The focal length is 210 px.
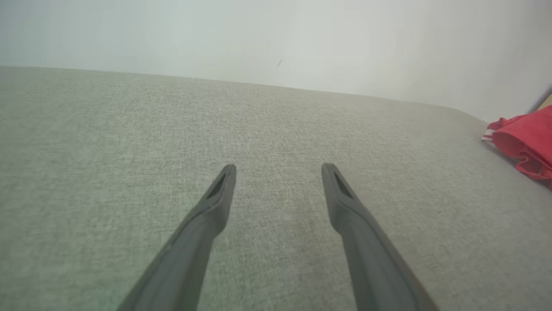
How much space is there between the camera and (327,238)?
0.362ft

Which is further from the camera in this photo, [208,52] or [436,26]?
[436,26]

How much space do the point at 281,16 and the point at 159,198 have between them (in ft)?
1.424

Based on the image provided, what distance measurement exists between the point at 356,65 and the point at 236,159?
0.506 meters

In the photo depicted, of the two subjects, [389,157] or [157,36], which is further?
[157,36]

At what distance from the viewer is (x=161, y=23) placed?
354 millimetres

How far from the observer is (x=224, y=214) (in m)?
0.086

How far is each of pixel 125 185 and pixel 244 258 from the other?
7.2cm

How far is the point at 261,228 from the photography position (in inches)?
4.15

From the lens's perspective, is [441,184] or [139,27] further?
[139,27]

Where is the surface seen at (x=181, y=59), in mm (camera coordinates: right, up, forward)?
(-182, 202, 397)

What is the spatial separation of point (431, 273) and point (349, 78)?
1.710 ft

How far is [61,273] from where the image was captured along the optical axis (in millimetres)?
72

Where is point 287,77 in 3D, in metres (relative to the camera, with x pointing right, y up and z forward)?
(0.026, 0.202, 0.485)

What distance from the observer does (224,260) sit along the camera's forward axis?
90 millimetres

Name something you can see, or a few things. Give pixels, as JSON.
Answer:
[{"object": "garment", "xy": [524, 140]}]

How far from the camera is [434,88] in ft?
2.125

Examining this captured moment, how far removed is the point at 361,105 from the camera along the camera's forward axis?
0.307 meters
